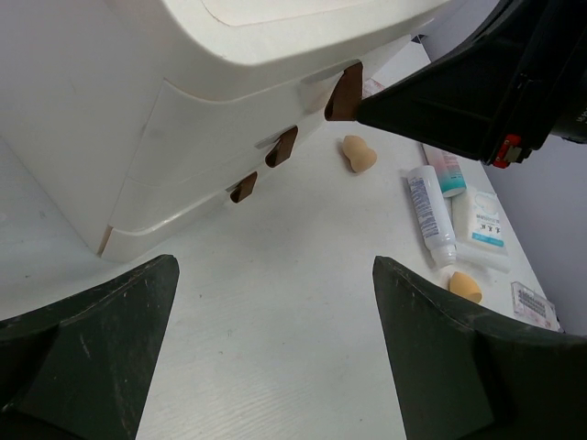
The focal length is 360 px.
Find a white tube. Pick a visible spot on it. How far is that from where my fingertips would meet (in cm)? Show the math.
Where the fingertips would meet: at (273, 264), depth ≈ 14.9 cm
White tube: at (435, 225), depth ≈ 52.9 cm
Forward = object depth - fingertip depth = 52.9 - 14.9 = 38.0 cm
Right of the fingertips ≈ 22.4 cm
Down from the fingertips ≈ -1.5 cm
Total distance = sqrt(forward^2 + right^2 + down^2) = sqrt(38.0^2 + 22.4^2 + (-1.5)^2) = 44.1 cm
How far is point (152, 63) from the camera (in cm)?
13.0
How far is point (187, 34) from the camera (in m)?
0.115
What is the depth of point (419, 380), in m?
0.098
